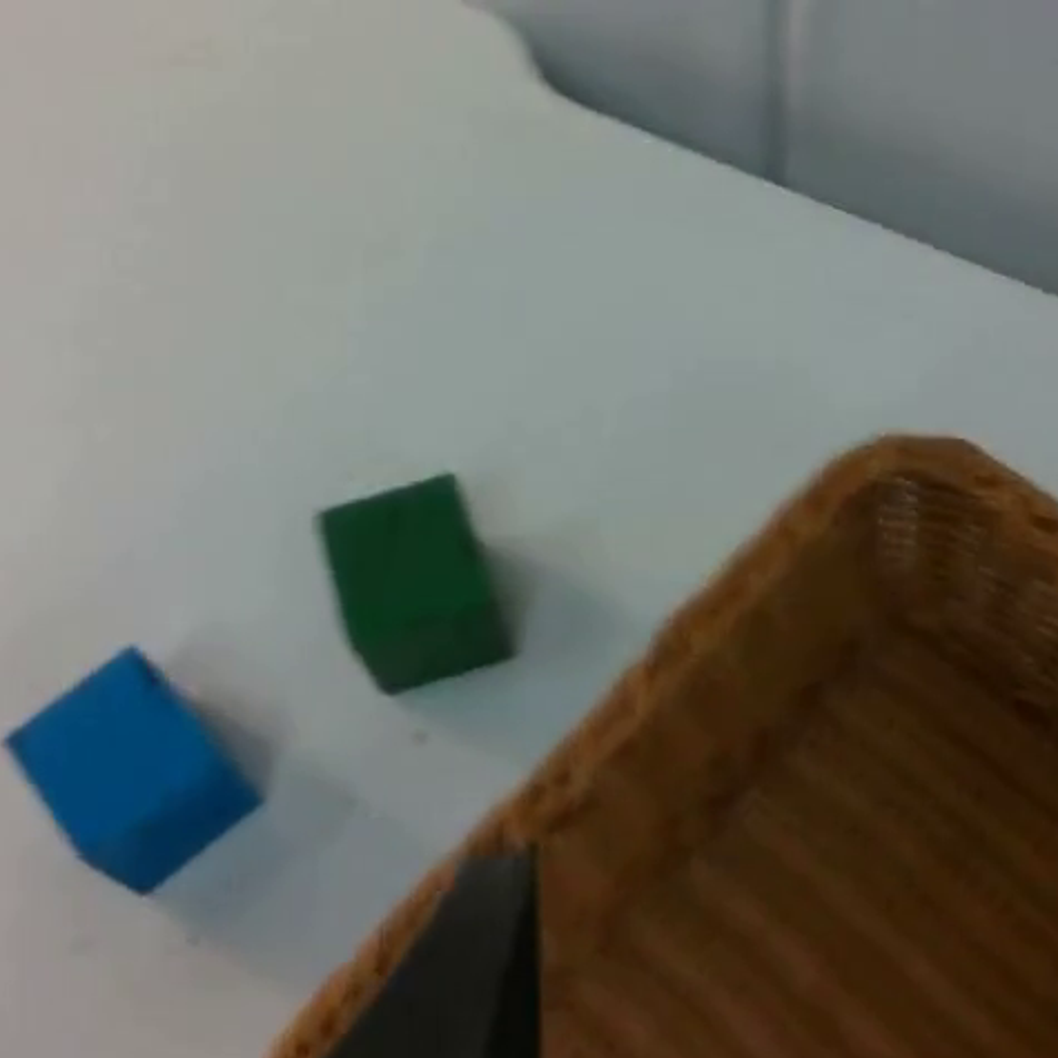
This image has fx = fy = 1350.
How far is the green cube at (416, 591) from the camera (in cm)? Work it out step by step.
True size ≈ 6.6 cm
Endpoints: (387, 493), (443, 678)
Size in the image = √((443 − 387)² + (678 − 493)²) = 193 px
Depth = focal length × true size ÷ size in the image = 1350 × 6.6 ÷ 193 = 46.2 cm
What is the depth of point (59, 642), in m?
0.484
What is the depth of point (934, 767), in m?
0.428
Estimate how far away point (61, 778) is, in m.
0.408
